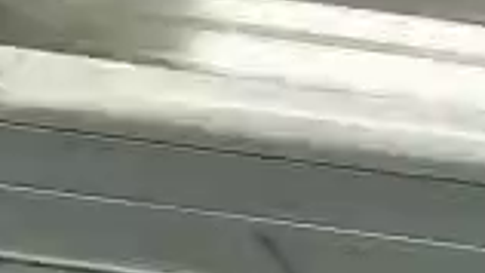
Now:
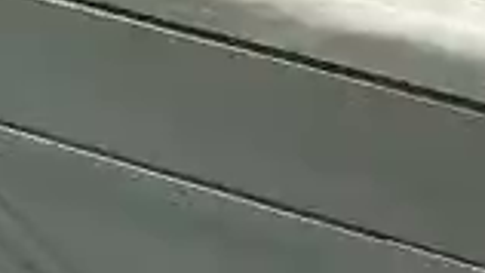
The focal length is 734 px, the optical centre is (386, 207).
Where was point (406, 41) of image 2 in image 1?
[73, 112]
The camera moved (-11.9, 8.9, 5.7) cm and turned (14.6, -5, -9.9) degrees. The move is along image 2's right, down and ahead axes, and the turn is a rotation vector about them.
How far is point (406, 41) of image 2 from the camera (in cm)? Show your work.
In image 1: (73, 112)
Lens distortion: small
With the camera's turn undone = (73, 112) rotated by (-14.6, 5, 9.9) degrees = (153, 254)
Disparity in x = 153 - 406 = -253 px
Pixels from centre = 153 - 386 = -233 px
Depth = (focal length × move right - pixels from centre × move ahead) / disparity = (734 × (-11.9) - (-233) × 5.7) / (-253) = (-8734.6 - (-1328.1)) / (-253) = -7406.5 / (-253) = 29.3 cm
